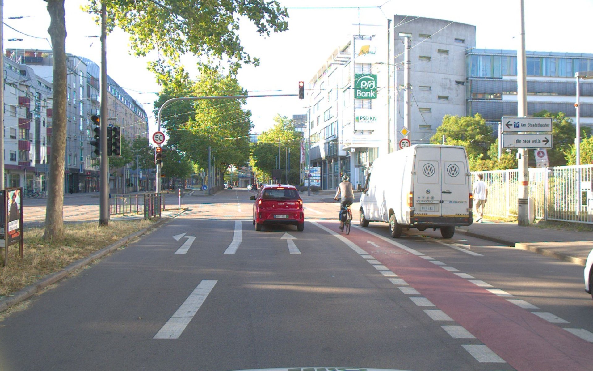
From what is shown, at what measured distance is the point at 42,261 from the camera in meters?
8.64

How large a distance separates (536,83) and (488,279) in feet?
262

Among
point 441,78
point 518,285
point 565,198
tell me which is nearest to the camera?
point 518,285

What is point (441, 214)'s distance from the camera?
45.2ft

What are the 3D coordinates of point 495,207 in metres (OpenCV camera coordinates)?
(8.45, 1.03, 21.67)

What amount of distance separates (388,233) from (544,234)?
4.62 m

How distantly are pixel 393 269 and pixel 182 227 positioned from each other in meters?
10.3

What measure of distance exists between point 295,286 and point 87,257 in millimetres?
4477

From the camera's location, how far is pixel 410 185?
1378 centimetres

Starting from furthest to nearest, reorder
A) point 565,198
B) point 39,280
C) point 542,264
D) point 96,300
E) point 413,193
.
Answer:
1. point 565,198
2. point 413,193
3. point 542,264
4. point 39,280
5. point 96,300

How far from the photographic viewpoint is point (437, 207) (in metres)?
13.8

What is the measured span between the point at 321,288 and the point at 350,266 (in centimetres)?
207

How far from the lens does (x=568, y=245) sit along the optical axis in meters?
12.3

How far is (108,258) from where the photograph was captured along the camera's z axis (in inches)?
393

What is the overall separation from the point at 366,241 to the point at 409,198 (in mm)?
1683

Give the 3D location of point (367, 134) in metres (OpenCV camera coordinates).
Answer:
(10.50, -7.15, 78.53)

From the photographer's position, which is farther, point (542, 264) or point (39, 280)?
point (542, 264)

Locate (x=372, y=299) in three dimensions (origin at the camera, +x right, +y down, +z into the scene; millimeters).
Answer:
(956, 1512, 6749)

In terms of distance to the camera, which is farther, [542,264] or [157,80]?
[157,80]

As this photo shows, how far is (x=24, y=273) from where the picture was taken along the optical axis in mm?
7579

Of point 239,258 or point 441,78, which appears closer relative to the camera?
point 239,258

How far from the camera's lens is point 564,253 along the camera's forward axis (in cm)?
1135

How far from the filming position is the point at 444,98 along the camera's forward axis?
7757cm
